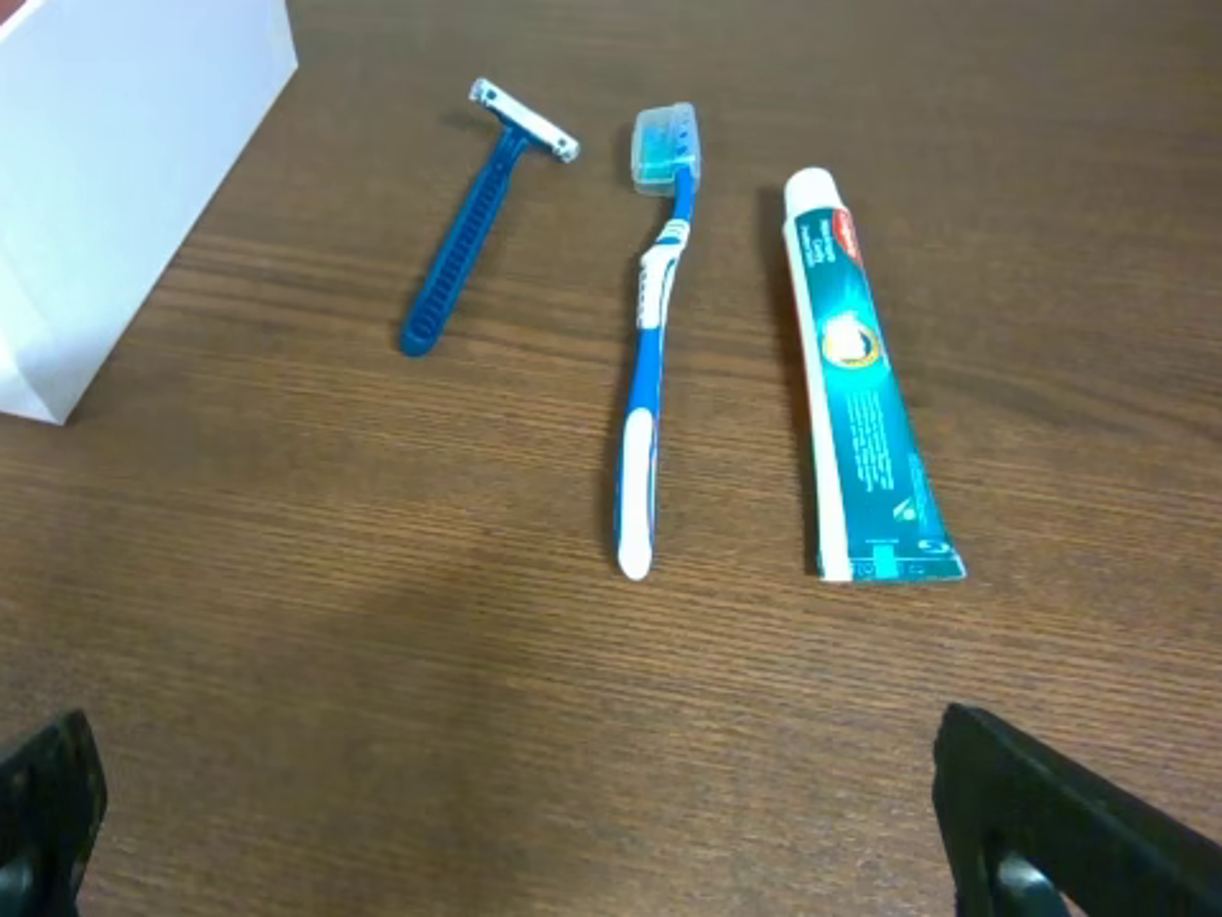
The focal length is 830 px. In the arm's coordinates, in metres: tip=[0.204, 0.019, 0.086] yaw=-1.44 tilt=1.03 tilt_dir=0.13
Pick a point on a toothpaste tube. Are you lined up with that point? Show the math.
Toothpaste tube: at (882, 533)
Where the gripper would land if lowered straight down: (493, 880)
Offset right in the picture ≈ 0.098 m
Offset up in the picture ≈ 0.080 m
Picture right, in the arm's axes = (cos(yaw), sin(yaw)) = (cos(-1.44), sin(-1.44)) = (0.130, -0.991)
Picture up, in the arm's axes = (-sin(yaw), cos(yaw)) = (0.991, 0.130)
Move = offset right × picture right + offset up × picture up = 0.098 × (0.130, -0.991) + 0.080 × (0.991, 0.130) = (0.092, -0.087) m
Goal = tip + move = (0.204, 0.019) + (0.092, -0.087) = (0.296, -0.068) m
Distance to move = √(0.092² + (-0.087)²) = 0.127 m
Lined up (within 0.02 m)? 0.127 ≥ 0.02, so no
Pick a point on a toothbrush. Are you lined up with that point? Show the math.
Toothbrush: at (668, 128)
Where the gripper would land if lowered straight down: (493, 880)
Offset right in the picture ≈ 0.060 m
Offset up in the picture ≈ 0.244 m
Picture right, in the arm's axes = (cos(yaw), sin(yaw)) = (cos(-1.44), sin(-1.44)) = (0.130, -0.991)
Picture up, in the arm's axes = (-sin(yaw), cos(yaw)) = (0.991, 0.130)
Move = offset right × picture right + offset up × picture up = 0.060 × (0.130, -0.991) + 0.244 × (0.991, 0.130) = (0.250, -0.028) m
Goal = tip + move = (0.204, 0.019) + (0.250, -0.028) = (0.454, -0.009) m
Distance to move = √(0.250² + (-0.028)²) = 0.252 m
Lined up (within 0.02 m)? 0.252 ≥ 0.02, so no
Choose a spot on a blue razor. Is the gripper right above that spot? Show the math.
Blue razor: at (525, 128)
Where the gripper would land if lowered straight down: (493, 880)
Offset right in the picture ≈ 0.008 m
Offset up in the picture ≈ 0.241 m
Picture right, in the arm's axes = (cos(yaw), sin(yaw)) = (cos(-1.44), sin(-1.44)) = (0.130, -0.991)
Picture up, in the arm's axes = (-sin(yaw), cos(yaw)) = (0.991, 0.130)
Move = offset right × picture right + offset up × picture up = 0.008 × (0.130, -0.991) + 0.241 × (0.991, 0.130) = (0.240, 0.023) m
Goal = tip + move = (0.204, 0.019) + (0.240, 0.023) = (0.444, 0.042) m
Distance to move = √(0.240² + 0.023²) = 0.241 m
Lined up (within 0.02 m)? 0.241 ≥ 0.02, so no
